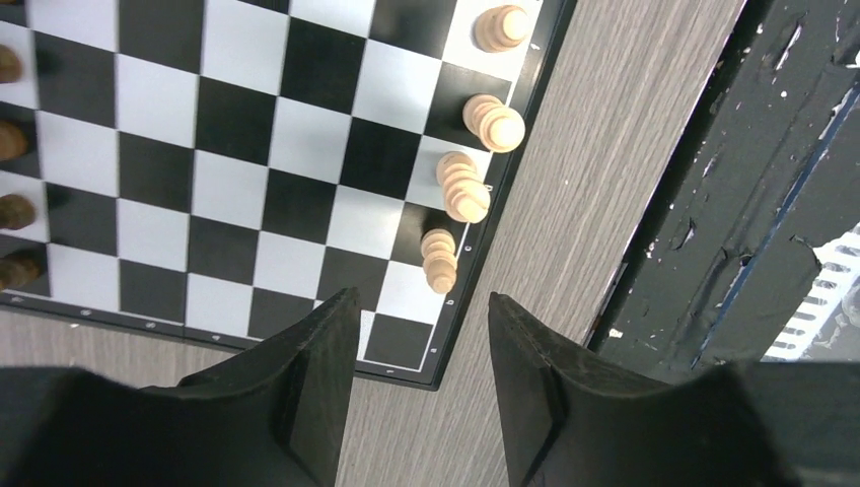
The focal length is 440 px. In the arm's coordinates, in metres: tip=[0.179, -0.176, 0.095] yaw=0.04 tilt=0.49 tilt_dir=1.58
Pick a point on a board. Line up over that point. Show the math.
Board: at (242, 127)
Going straight down, the gripper lands at: (420, 230)
Gap right in the picture ≈ -0.077 m
Gap up in the picture ≈ 0.049 m
Picture right, in the arm's axes = (cos(yaw), sin(yaw)) = (cos(0.04), sin(0.04)) = (0.999, 0.040)
Picture up, in the arm's axes = (-sin(yaw), cos(yaw)) = (-0.040, 0.999)
Move = gap right × picture right + gap up × picture up = -0.077 × (0.999, 0.040) + 0.049 × (-0.040, 0.999) = (-0.079, 0.046) m
Goal = tip + move = (0.179, -0.176) + (-0.079, 0.046) = (0.100, -0.130) m
Length of the move = √((-0.079)² + 0.046²) = 0.091 m
Lined up before moving (within 0.02 m)? 0.091 ≥ 0.02, so no
